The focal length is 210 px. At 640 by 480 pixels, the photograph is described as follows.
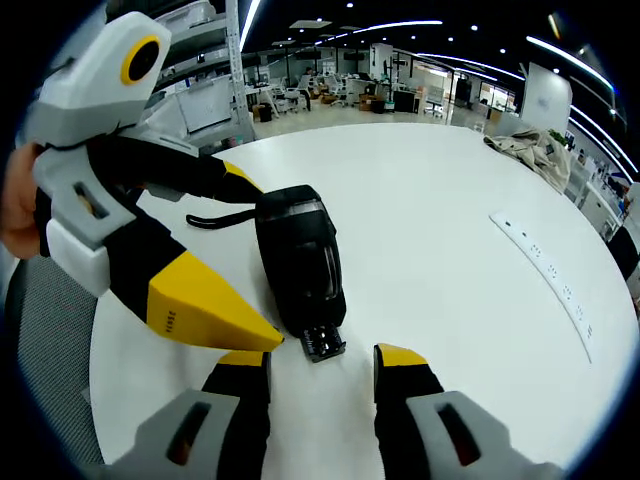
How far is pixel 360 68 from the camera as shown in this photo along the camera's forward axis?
420.6 centimetres

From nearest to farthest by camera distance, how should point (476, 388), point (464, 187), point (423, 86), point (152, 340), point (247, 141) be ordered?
point (476, 388) < point (152, 340) < point (464, 187) < point (247, 141) < point (423, 86)

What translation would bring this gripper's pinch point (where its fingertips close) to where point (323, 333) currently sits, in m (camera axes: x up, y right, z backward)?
(0.004, -0.004, -0.008)

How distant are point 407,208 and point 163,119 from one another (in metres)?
1.05

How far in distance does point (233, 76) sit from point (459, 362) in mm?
1044

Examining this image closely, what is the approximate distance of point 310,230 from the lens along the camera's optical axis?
112 mm

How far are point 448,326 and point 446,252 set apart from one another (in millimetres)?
85

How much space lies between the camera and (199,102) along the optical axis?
2.442 feet

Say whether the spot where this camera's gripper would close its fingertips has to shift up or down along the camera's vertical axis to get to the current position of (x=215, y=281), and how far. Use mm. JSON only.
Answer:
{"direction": "up", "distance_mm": 50}

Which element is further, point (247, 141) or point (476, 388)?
point (247, 141)

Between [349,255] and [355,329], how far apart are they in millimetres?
74

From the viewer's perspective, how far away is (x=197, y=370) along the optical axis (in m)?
0.12

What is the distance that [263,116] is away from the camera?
3.35m

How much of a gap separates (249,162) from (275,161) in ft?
0.19

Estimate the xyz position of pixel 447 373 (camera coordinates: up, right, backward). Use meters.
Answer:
(-0.095, 0.093, -0.118)

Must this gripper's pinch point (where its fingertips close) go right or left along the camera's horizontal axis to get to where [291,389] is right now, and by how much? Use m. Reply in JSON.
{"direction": "left", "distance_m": 0.026}

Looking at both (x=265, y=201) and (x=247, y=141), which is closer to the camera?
(x=265, y=201)

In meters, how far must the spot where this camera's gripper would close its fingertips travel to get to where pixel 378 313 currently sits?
0.05

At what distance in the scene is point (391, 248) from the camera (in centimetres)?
20.5

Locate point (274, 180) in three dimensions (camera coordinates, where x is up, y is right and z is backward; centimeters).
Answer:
(10.3, -7.6, -30.9)

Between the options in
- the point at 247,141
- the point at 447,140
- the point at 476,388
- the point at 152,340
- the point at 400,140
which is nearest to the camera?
the point at 476,388

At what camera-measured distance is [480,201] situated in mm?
264

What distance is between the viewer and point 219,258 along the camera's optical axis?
0.677 ft

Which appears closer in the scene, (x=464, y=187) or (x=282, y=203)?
(x=282, y=203)

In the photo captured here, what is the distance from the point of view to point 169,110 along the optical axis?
0.65 meters

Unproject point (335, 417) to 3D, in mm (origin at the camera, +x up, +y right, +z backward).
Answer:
(-113, 8, -107)

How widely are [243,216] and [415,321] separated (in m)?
0.22
